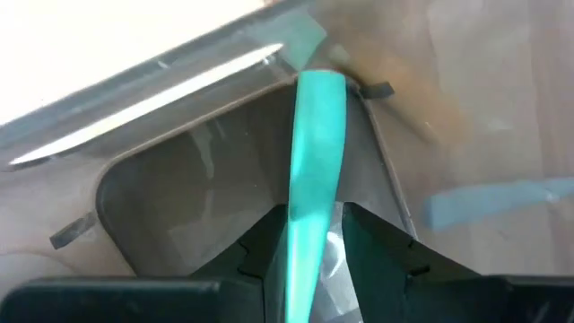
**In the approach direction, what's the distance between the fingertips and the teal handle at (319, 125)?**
0.5 centimeters in the pointing direction.

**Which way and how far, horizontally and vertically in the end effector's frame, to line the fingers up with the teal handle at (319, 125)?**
The gripper should go 0.1 centimeters right and 3.3 centimeters up.

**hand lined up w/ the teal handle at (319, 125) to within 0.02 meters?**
no

